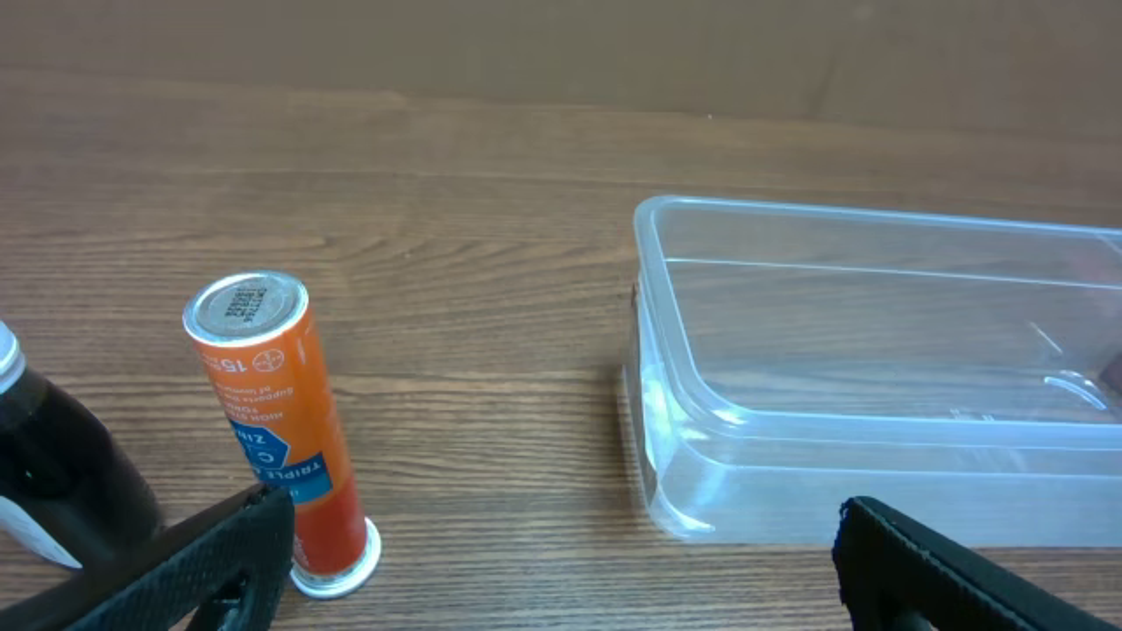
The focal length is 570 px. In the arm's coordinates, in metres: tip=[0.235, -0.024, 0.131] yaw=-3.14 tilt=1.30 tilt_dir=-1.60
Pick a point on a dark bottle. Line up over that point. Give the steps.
Dark bottle: at (79, 510)
Going straight down, the gripper lands: below the image
Gap right in the image ≈ -0.142 m
Gap up in the image ≈ 0.042 m
Image right, in the arm's axes = (cos(yaw), sin(yaw)) = (cos(-3.14), sin(-3.14)) = (-1.000, -0.002)
Image up, in the arm's axes = (-sin(yaw), cos(yaw)) = (0.002, -1.000)
Move = gap right × image right + gap up × image up = -0.142 × (-1.000, -0.002) + 0.042 × (0.002, -1.000) = (0.142, -0.042) m
Target = tip + move = (0.235, -0.024) + (0.142, -0.042) = (0.377, -0.066) m
Length of the move = √(0.142² + (-0.042)²) = 0.148 m
Lined up already (within 0.02 m)? 0.148 ≥ 0.02, so no
